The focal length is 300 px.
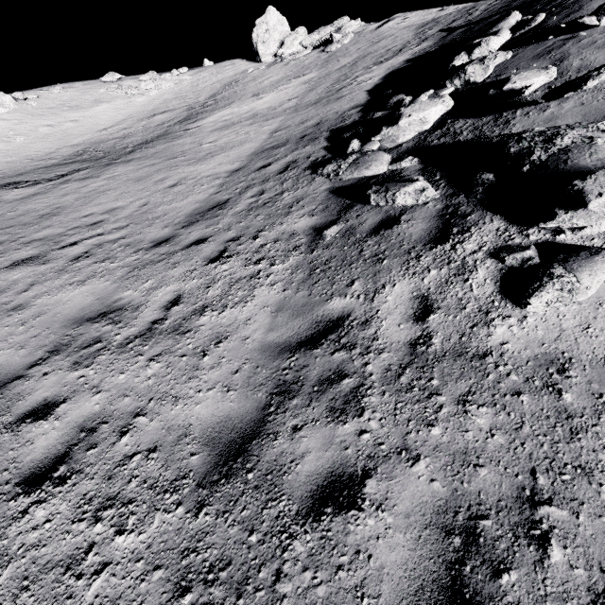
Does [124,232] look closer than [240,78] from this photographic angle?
Yes

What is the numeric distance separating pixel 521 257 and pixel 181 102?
26373mm

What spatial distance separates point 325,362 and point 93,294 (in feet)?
17.0

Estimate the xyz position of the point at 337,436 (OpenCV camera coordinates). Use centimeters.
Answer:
(35, 136, 308)

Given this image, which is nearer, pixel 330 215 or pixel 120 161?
pixel 330 215

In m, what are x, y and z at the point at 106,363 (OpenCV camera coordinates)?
(-2.98, 0.93, 4.60)

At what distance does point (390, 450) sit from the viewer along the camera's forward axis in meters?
2.85

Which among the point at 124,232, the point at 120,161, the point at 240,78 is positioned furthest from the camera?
the point at 240,78

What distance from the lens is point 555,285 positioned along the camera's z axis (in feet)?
11.1

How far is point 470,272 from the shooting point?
3963mm

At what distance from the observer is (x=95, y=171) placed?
13938 mm

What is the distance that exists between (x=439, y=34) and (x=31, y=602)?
20.8 meters

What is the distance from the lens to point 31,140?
20.6 m

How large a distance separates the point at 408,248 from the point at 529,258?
1501mm

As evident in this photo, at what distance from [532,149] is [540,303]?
2.74 meters

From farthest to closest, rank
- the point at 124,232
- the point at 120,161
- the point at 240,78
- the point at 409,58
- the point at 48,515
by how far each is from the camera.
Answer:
the point at 240,78
the point at 120,161
the point at 409,58
the point at 124,232
the point at 48,515

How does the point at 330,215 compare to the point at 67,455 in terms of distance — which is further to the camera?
the point at 330,215

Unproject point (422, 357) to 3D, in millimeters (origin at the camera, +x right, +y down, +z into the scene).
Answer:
(1392, 644, 3521)

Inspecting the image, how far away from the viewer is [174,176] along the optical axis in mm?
10984

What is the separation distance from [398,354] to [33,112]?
32.6 meters

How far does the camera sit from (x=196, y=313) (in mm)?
5094

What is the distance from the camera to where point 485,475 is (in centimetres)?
252

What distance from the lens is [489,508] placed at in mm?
2355
